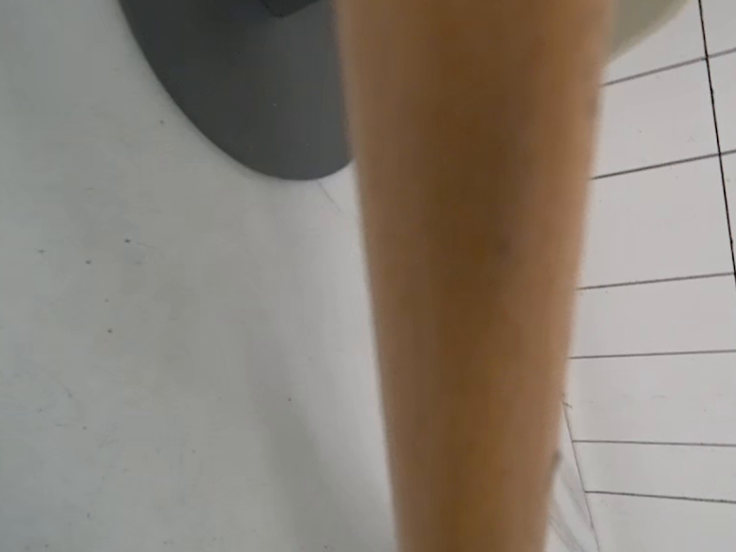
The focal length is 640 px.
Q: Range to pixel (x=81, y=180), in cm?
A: ~20.6 centimeters
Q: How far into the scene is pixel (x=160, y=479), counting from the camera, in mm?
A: ~214 millimeters
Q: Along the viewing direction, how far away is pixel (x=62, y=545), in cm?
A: ~18.9 centimeters
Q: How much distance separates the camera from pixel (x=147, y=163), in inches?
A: ~8.8 inches
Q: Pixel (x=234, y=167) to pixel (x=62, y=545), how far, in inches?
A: ~5.1 inches
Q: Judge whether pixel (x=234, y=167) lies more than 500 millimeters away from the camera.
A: no
